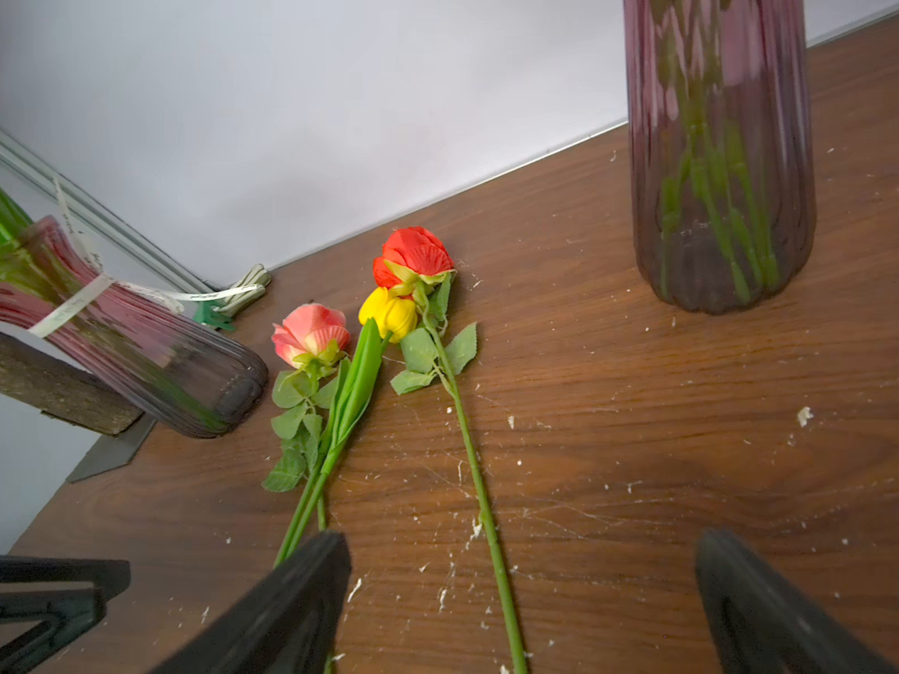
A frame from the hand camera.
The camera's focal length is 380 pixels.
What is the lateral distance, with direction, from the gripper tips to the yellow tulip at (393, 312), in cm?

The side offset from the fingertips to the yellow tulip at (393, 312) works out to 10.7 cm left.

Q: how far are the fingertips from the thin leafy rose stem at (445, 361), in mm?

The distance separating the thin leafy rose stem at (445, 361) from the fingertips is 234 mm.

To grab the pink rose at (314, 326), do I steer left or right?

In the photo, the pink rose at (314, 326) is found to the left of the gripper.

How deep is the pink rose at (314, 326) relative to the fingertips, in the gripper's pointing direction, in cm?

The remaining forward travel before the fingers are even with the pink rose at (314, 326) is 29.0 cm.

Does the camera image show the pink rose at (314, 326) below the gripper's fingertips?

No.

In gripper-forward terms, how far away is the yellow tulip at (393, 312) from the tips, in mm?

Looking down the gripper's axis, the fingertips are behind the yellow tulip at (393, 312) by 278 mm.

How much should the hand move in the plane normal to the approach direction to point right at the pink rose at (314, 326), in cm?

The alignment correction needed for the pink rose at (314, 326) in the tool frame is 19.5 cm left and 7.8 cm down.

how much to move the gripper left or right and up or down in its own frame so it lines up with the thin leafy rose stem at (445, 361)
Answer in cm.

The alignment correction needed for the thin leafy rose stem at (445, 361) in the gripper frame is 4.8 cm left and 7.4 cm down.

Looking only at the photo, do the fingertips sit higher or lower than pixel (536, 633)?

The fingertips are higher in the photo.

